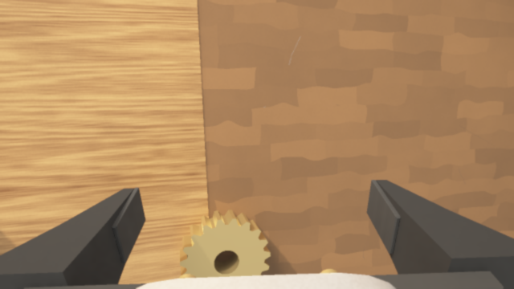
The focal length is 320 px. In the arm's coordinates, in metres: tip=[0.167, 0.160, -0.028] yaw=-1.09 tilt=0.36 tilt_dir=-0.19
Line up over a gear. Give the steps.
Gear: pixel (221, 240)
Spot straight below the gripper: (239, 178)
Offset right in the image ≈ -0.013 m
Offset up in the image ≈ -0.027 m
Image right, in the arm's axes = (cos(yaw), sin(yaw)) = (cos(-1.09), sin(-1.09)) = (0.462, -0.887)
Image up, in the arm's axes = (-sin(yaw), cos(yaw)) = (0.887, 0.462)
Move = offset right · image right + offset up · image up = -0.013 · (0.462, -0.887) + (-0.027) · (0.887, 0.462) = (-0.030, -0.001) m
Target = tip + move = (0.167, 0.160) + (-0.030, -0.001) = (0.137, 0.159) m
Length of the move = √((-0.030)² + (-0.001)²) = 0.030 m
Lined up to begin with (within 0.02 m)? 0.030 ≥ 0.02, so no
